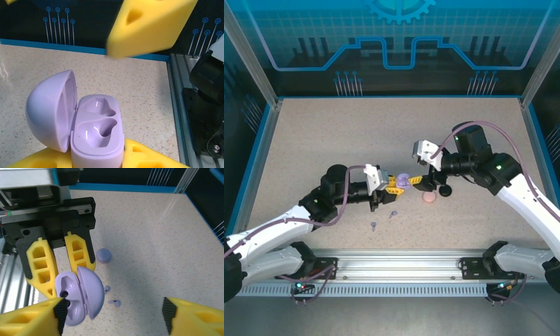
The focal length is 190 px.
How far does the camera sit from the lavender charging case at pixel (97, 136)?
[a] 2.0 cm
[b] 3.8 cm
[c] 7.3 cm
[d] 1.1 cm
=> c
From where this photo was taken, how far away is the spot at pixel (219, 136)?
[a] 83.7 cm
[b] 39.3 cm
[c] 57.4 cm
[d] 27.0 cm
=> b
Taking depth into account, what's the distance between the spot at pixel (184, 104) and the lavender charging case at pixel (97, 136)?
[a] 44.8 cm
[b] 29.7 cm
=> a
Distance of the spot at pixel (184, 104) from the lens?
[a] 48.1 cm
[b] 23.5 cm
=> a
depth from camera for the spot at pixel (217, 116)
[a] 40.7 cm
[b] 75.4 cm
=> a
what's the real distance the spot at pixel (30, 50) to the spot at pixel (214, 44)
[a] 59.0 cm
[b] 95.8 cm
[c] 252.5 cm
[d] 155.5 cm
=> a
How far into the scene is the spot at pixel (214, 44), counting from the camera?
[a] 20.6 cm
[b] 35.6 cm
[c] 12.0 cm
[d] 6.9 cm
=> b
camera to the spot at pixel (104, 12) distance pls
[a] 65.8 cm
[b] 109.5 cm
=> a
